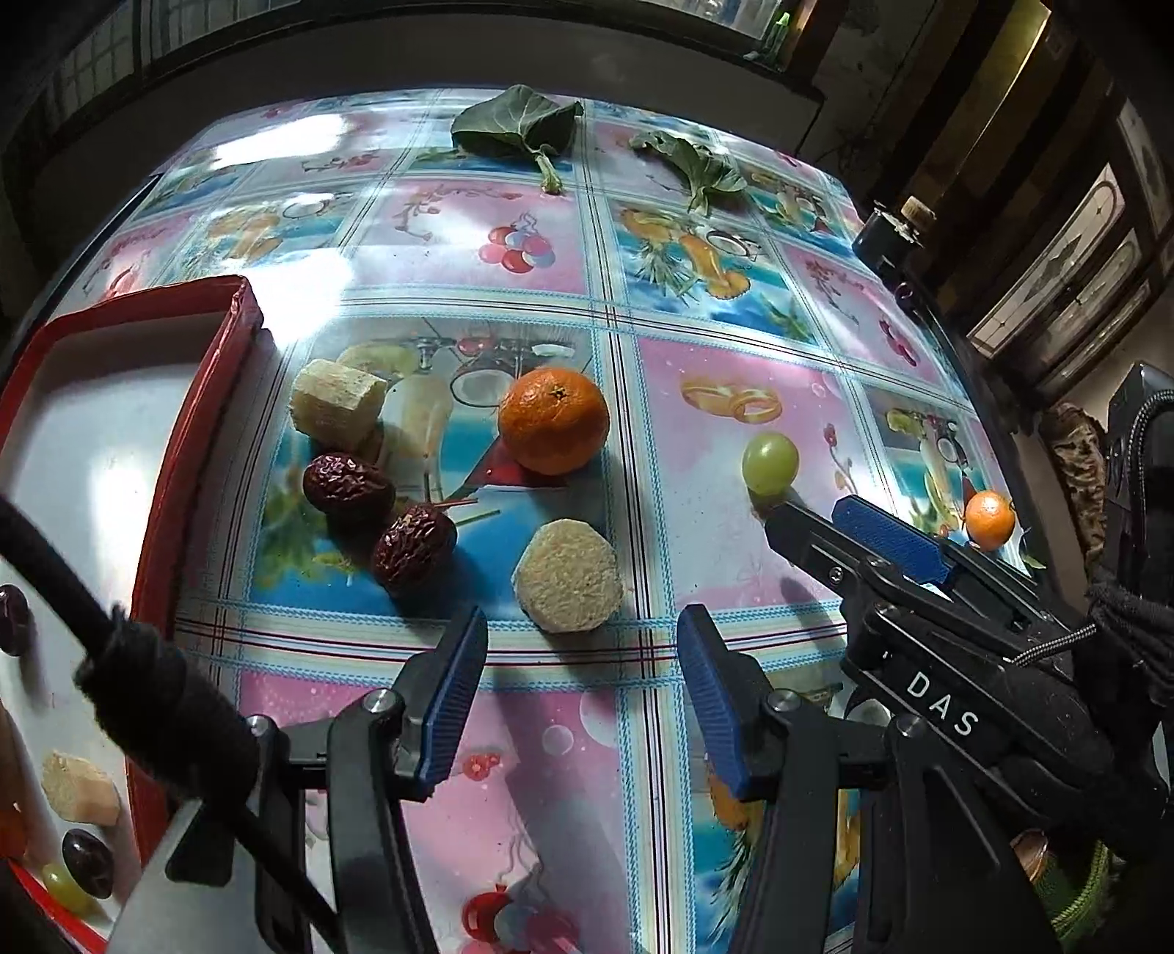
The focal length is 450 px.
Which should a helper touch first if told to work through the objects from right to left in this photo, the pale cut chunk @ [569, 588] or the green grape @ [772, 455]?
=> the green grape
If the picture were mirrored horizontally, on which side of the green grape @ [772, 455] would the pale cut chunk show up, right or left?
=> right
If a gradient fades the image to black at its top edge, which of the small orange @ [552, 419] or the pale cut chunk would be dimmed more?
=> the small orange
